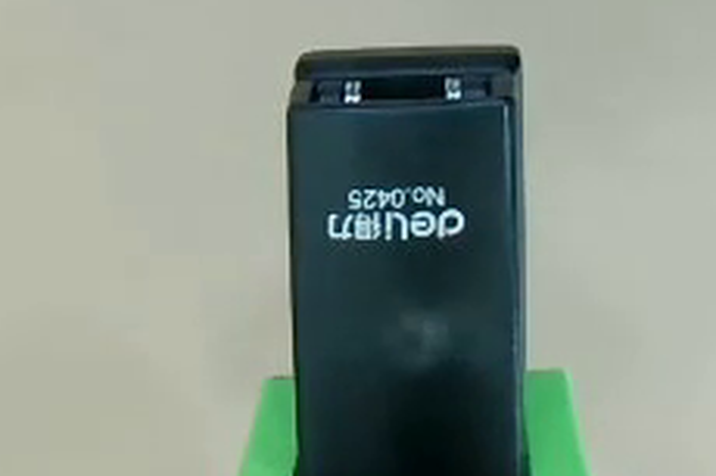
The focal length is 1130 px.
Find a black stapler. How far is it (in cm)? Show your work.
Location: (406, 390)
Edge pixels: (296, 436), (526, 429)
Size in pixels = sqrt((526 - 296)**2 + (436 - 429)**2) = 230 px
Actual size ~ 2.6 cm
Depth = focal length * actual size / size in pixels = 1130 * 2.6 / 230 = 12.8 cm
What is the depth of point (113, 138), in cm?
41.7
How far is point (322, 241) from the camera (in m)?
0.124
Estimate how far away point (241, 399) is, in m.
0.443
